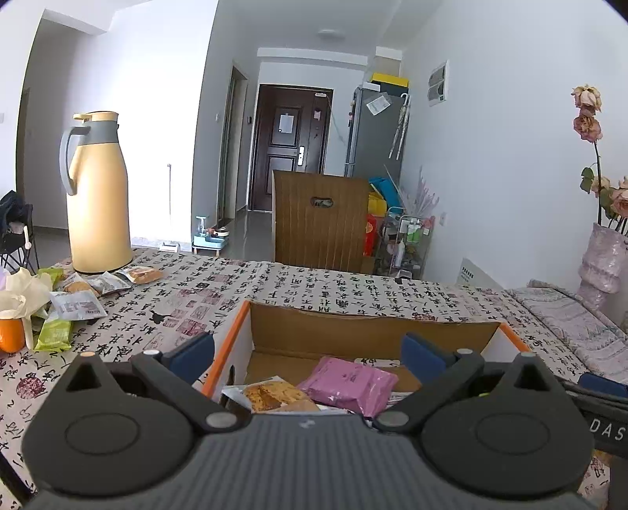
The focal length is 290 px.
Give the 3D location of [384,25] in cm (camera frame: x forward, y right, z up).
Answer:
(238.7, 84.4, 263.7)

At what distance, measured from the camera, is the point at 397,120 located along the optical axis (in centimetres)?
266.2

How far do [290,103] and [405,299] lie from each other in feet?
14.761

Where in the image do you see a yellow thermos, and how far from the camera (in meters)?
(98,196), 0.428 meters

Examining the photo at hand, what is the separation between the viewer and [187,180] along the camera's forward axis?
2477 mm

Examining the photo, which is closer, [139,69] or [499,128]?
[499,128]

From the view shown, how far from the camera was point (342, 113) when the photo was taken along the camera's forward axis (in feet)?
13.715

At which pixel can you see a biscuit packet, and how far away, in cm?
(271,396), 21.5 cm

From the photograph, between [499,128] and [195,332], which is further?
[499,128]

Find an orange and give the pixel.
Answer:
(10,336)

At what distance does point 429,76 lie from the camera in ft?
6.560

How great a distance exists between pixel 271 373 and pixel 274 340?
0.137 feet

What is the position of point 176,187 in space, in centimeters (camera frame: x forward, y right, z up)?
(249.2, -124.0, 70.0)

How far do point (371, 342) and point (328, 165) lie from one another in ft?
14.660

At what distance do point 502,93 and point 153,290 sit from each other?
161.7cm

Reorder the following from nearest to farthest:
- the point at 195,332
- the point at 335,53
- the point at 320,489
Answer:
1. the point at 320,489
2. the point at 195,332
3. the point at 335,53

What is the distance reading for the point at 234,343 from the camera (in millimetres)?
253

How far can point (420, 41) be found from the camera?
7.074 ft

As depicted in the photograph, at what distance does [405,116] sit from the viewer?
2.638 m

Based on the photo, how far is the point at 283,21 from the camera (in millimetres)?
2660
